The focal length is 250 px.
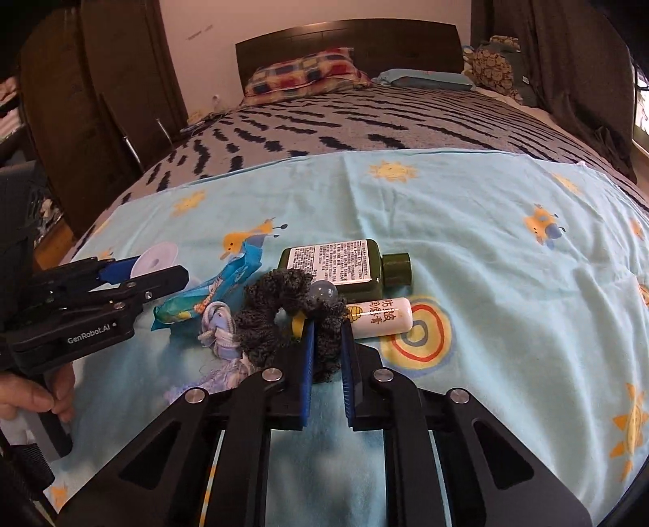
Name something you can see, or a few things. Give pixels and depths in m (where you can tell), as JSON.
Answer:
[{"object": "dark green bottle", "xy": [345, 272], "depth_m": 0.142}, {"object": "pale knotted cord", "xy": [221, 328]}, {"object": "dark grey scrunchie", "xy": [284, 320], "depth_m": 0.139}, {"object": "blue snack wrapper", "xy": [215, 292], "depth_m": 0.145}, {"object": "small white tube", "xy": [381, 318], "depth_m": 0.127}]

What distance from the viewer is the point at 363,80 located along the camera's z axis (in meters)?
0.988

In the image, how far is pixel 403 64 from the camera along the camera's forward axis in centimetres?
111.5

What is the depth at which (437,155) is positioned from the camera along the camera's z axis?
0.294 metres

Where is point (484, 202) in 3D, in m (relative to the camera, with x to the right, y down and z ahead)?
(0.158, -0.064, 0.202)

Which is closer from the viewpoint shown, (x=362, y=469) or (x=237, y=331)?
(x=362, y=469)

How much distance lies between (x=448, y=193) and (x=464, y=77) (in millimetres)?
1414

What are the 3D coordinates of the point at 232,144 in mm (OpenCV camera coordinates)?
(-246, -329, 583)

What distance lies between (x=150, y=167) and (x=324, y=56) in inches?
44.71

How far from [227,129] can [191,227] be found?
73.9 cm

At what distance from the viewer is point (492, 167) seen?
0.255 metres

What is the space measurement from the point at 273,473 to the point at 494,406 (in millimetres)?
111

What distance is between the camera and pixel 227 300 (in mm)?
149

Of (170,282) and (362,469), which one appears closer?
(362,469)

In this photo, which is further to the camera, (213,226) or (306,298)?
(213,226)

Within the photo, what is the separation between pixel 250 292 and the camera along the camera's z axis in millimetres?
135

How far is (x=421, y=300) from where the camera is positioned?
0.142 metres

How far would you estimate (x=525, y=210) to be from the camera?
18.5 centimetres
